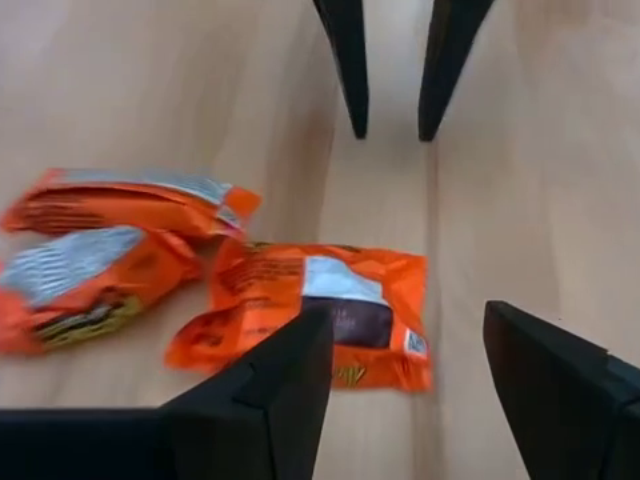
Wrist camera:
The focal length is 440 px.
**Question:** Sighting down the gripper, is the orange candy packet located at column 27, row 306 within 2 inches of that line?
**Answer:** No.

